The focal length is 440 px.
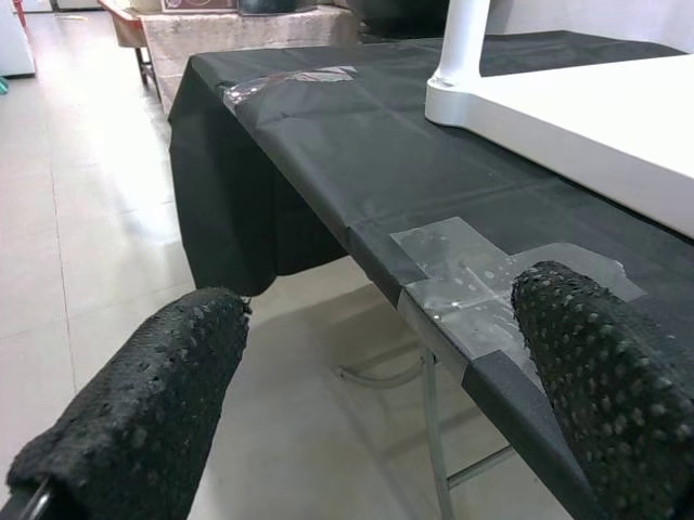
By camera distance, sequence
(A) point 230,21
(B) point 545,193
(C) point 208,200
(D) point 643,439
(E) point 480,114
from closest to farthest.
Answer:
(D) point 643,439, (B) point 545,193, (E) point 480,114, (C) point 208,200, (A) point 230,21

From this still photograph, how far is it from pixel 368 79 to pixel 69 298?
3.727 feet

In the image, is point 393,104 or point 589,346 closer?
point 589,346

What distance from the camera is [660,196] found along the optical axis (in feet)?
1.032

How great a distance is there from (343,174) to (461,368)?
207mm

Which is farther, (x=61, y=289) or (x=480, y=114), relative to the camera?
(x=61, y=289)

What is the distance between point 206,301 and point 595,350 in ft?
0.230

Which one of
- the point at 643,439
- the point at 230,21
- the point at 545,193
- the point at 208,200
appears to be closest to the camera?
the point at 643,439

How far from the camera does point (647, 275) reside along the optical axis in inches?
10.39

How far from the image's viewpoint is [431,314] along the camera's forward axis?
23.7cm

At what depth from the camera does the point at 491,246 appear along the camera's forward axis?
287 mm

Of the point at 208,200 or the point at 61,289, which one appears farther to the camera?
the point at 61,289

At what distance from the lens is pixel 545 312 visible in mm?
88

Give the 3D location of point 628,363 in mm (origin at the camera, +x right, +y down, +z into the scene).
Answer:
(40, 16, 65)

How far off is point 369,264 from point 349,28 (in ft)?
3.799

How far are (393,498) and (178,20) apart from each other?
1.204m

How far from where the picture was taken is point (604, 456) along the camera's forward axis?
0.226ft

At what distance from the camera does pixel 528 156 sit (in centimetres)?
40.5

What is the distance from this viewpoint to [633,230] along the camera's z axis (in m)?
0.311

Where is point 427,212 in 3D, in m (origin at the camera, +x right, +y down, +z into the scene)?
(0.052, -0.033, 0.321)

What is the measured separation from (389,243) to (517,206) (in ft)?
0.367

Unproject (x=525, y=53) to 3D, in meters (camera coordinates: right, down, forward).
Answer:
(0.301, -0.366, 0.789)

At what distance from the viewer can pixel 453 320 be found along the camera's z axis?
231 mm
